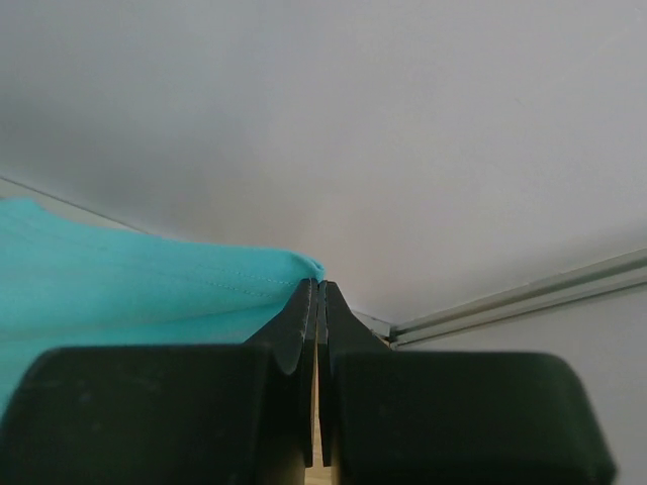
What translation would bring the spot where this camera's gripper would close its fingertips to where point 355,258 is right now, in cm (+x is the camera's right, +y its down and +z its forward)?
(4.0, 0.2, 33.9)

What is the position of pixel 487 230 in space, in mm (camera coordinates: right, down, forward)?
(164, -11, 398)

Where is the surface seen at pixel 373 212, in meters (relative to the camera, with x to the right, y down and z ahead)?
(0.049, -0.030, 0.401)

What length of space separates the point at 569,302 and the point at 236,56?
1.409 feet

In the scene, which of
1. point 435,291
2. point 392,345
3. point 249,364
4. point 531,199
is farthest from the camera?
point 392,345

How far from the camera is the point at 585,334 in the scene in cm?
42.0

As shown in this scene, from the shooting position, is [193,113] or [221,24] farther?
[193,113]

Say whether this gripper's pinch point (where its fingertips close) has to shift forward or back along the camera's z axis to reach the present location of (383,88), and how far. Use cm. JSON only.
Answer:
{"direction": "forward", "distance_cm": 12.5}

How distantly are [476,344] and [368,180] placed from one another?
1.029 ft

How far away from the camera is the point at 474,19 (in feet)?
0.742

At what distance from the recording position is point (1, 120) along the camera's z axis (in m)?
0.360

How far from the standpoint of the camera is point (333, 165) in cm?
35.0

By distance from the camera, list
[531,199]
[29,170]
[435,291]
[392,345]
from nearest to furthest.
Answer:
[531,199] → [29,170] → [435,291] → [392,345]

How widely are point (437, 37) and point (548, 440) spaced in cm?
25.5

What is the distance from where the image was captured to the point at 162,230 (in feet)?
1.632

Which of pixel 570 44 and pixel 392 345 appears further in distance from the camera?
pixel 392 345

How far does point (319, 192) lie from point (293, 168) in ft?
0.128

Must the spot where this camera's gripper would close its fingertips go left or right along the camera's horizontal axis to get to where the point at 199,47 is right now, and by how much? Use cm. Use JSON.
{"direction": "left", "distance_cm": 8.3}

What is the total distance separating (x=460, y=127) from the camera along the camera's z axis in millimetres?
294

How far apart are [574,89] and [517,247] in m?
0.196

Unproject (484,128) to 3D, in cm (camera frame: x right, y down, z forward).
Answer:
(11.8, -8.4, 29.0)

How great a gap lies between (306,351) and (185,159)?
1.084ft

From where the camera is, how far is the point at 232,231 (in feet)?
1.565

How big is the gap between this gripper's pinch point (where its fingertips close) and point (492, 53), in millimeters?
194

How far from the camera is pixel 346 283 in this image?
0.555 meters

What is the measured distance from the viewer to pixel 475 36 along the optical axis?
0.769ft

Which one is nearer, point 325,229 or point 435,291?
point 325,229
